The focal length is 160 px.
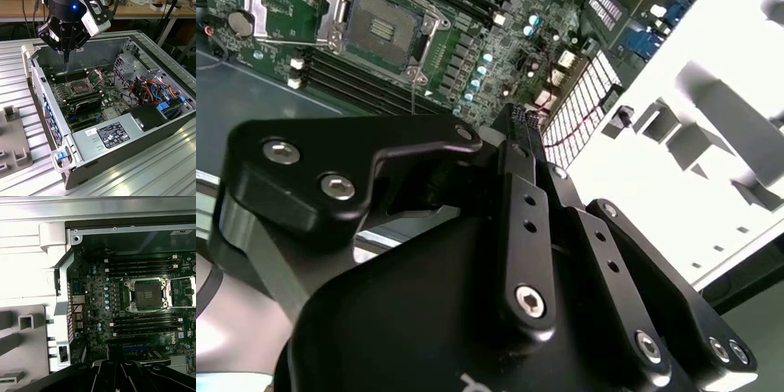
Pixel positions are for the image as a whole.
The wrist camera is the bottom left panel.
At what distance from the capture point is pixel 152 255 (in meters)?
0.355

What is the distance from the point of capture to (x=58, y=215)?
0.379 meters

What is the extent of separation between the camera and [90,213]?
1.234ft

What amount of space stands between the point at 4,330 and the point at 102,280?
0.249m

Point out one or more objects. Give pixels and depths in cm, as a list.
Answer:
- socket (148, 296): 35.0 cm

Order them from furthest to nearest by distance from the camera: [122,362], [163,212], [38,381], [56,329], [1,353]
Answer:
[163,212] → [1,353] → [56,329] → [122,362] → [38,381]

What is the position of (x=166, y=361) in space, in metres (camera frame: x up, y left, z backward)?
(-0.120, -0.122, -0.280)

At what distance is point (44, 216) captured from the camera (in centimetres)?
38.1

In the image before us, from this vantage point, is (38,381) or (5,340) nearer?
(38,381)

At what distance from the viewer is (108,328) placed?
1.154ft

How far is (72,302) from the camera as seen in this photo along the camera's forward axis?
0.327m

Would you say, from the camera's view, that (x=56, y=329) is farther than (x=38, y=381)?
Yes

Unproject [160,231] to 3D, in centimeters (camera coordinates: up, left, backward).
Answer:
(8.6, -8.6, -21.9)

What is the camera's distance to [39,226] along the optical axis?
21.3 cm

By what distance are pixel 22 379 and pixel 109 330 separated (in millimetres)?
229

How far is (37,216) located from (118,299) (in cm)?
26.6

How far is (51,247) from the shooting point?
21.2 cm

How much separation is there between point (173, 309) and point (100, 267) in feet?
0.611
